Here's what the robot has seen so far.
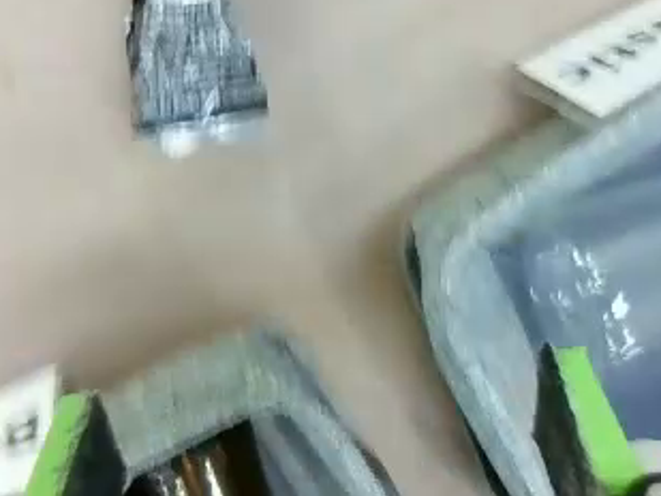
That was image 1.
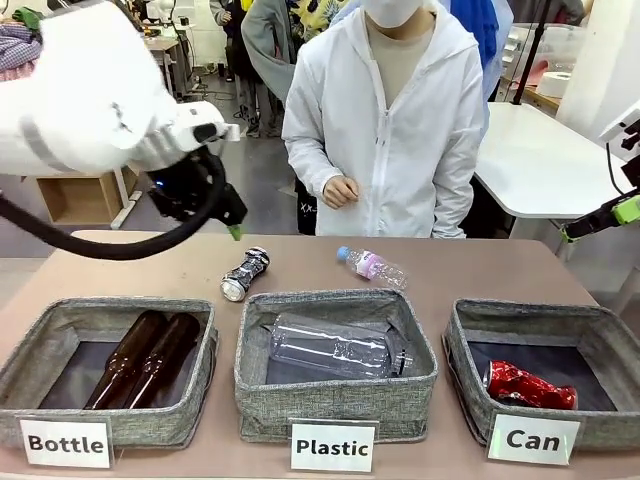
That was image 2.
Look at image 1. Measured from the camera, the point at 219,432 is 298 mm away.
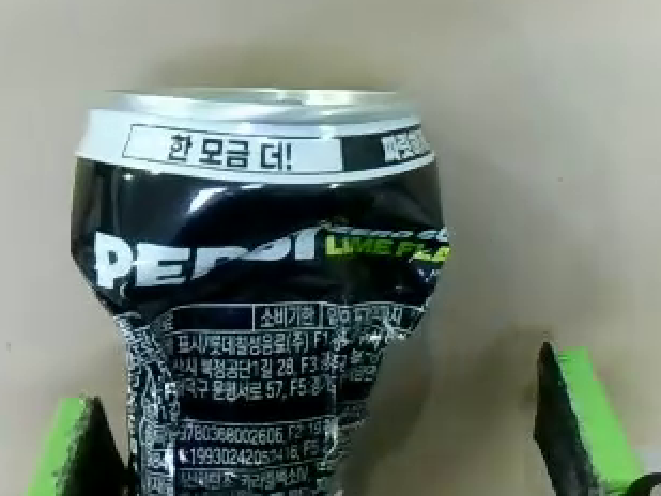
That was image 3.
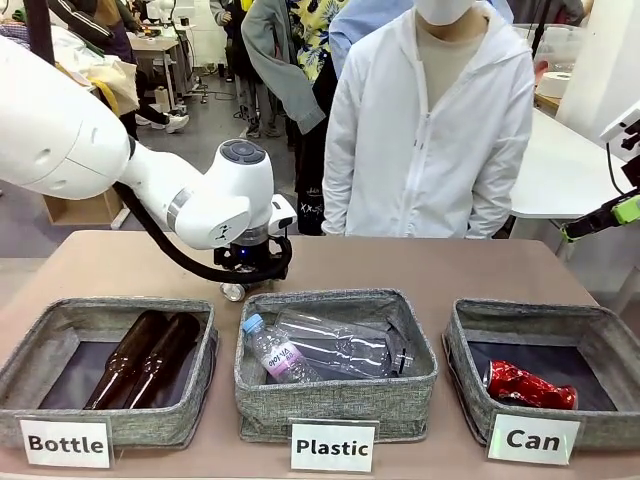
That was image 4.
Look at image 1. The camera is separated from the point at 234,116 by 283 mm.
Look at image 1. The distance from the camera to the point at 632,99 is 287 mm.
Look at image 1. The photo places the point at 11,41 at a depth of 308 mm.
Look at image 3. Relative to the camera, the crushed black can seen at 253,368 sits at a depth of 112 mm.
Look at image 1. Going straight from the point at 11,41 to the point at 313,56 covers 133 mm.
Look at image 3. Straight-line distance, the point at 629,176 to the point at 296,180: 77 mm.
